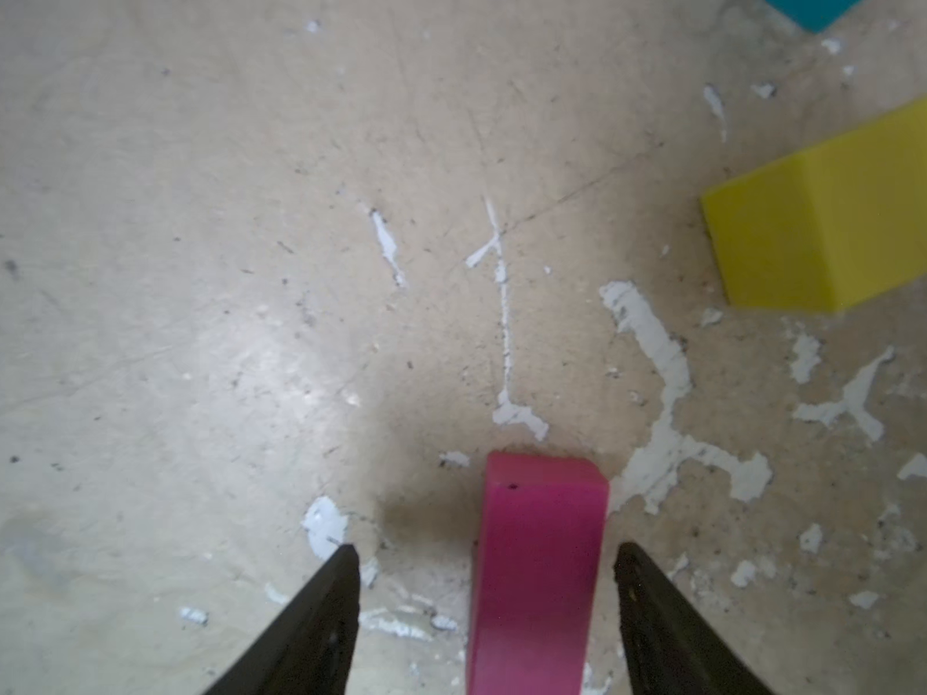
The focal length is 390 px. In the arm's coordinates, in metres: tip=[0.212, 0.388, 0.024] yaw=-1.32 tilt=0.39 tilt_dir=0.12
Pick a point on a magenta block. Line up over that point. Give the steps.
Magenta block: pixel (535, 570)
Going straight down, the gripper lands at: (482, 569)
Offset right in the image ≈ 0.012 m
Offset up in the image ≈ 0.000 m
Image right, in the arm's axes = (cos(yaw), sin(yaw)) = (cos(-1.32), sin(-1.32)) = (0.248, -0.969)
Image up, in the arm's axes = (-sin(yaw), cos(yaw)) = (0.969, 0.248)
Move = offset right * image right + offset up * image up = 0.012 * (0.248, -0.969) + 0.000 * (0.969, 0.248) = (0.003, -0.012) m
New position = tip + move = (0.212, 0.388) + (0.003, -0.012) = (0.215, 0.376) m
Length of the move = sqrt(0.003^2 + (-0.012)^2) = 0.012 m
Already lined up (within 0.02 m)? 0.012 < 0.02, so yes
